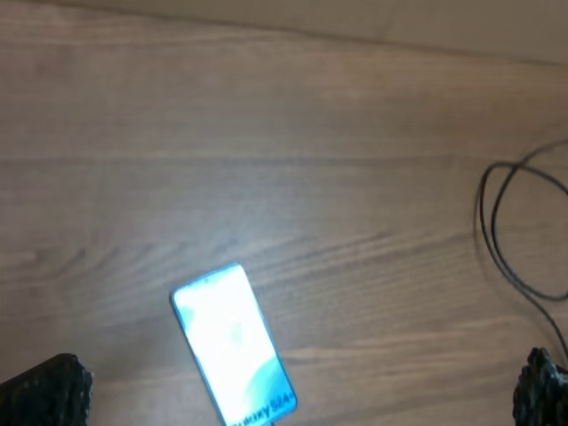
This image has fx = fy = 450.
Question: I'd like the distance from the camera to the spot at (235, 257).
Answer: About 47.9cm.

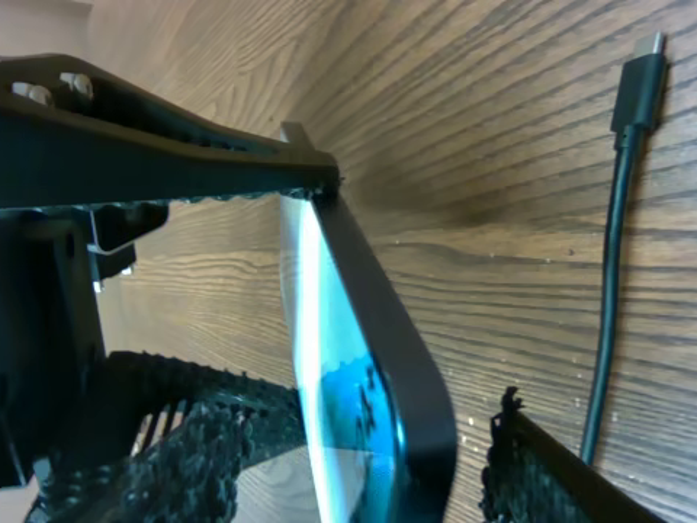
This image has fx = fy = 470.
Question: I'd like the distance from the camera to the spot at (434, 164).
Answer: About 20.3cm.

